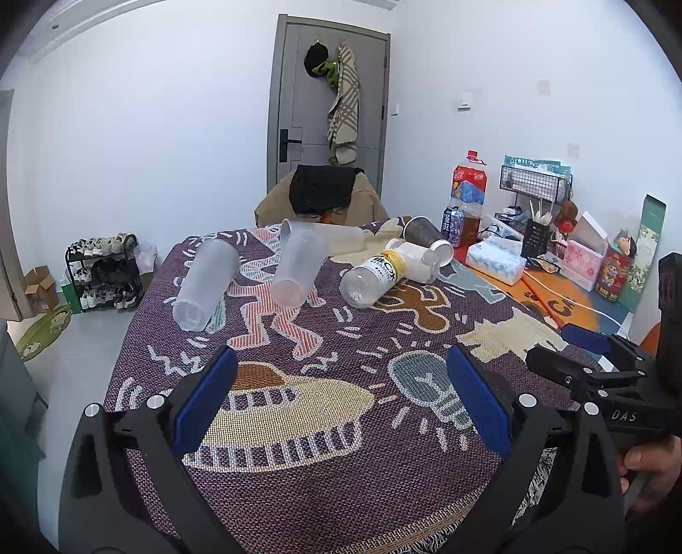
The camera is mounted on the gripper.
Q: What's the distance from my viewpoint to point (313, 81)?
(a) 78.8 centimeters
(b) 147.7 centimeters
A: b
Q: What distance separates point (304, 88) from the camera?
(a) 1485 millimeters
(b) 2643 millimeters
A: a
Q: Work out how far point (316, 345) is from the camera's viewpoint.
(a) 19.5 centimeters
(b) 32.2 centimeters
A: b
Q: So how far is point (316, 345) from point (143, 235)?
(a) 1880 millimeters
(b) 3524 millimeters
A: a
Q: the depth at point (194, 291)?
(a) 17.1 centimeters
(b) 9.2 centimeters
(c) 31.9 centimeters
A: c
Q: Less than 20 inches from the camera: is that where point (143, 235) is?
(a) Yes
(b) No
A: b
